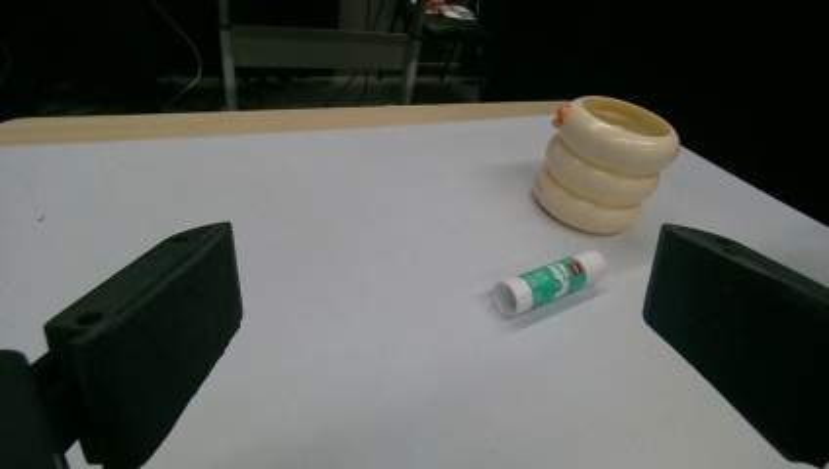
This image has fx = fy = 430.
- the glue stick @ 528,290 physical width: 2.3 centimetres
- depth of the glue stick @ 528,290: 28.8 centimetres
